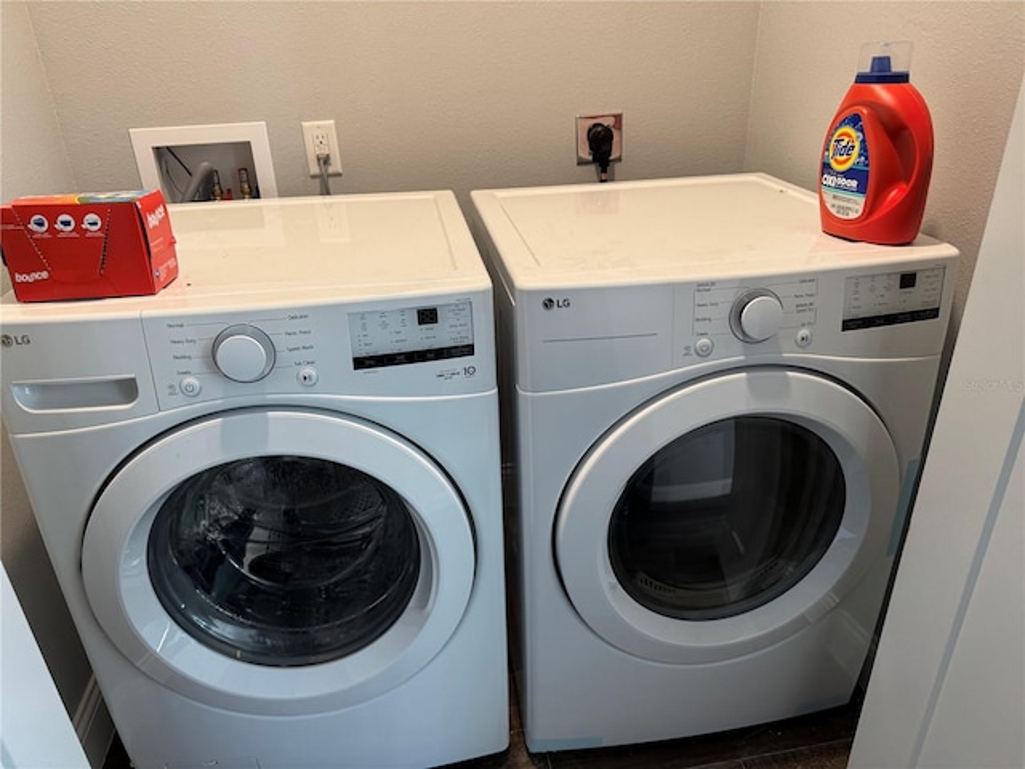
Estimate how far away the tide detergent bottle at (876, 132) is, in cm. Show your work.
Edge pixels: (891, 43), (867, 243)
True size ≈ 26.1 cm
Size in the image = √((891 − 867)² + (243 − 43)²) = 201 px
Focal length ≈ 760 px
Distance from the camera = focal length × true size ÷ size in the image = 760 × 26.1 ÷ 201 = 98.7 cm
